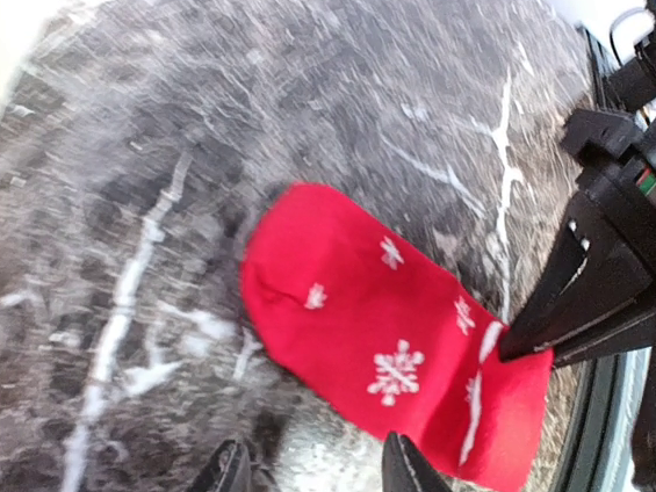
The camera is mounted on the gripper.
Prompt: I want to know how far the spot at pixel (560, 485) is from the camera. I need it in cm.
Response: 16.9 cm.

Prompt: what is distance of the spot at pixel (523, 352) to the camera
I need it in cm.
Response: 14.7 cm.

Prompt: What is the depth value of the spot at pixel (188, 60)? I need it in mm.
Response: 168 mm.

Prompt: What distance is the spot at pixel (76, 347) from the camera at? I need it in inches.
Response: 4.4 in.

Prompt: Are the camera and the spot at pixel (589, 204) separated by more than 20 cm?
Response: Nope.

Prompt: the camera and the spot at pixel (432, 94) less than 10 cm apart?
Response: Nope.

